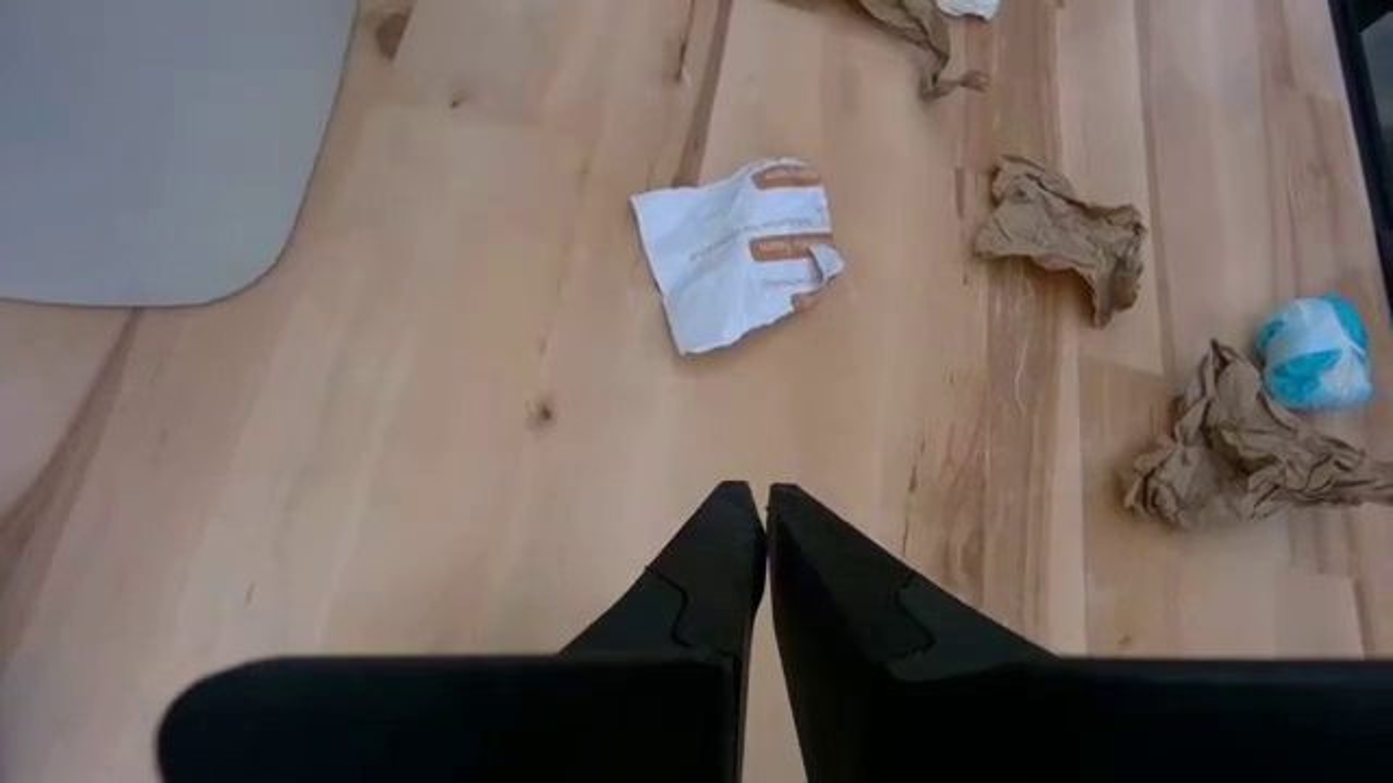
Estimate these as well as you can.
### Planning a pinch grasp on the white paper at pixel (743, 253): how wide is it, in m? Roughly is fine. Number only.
0.08

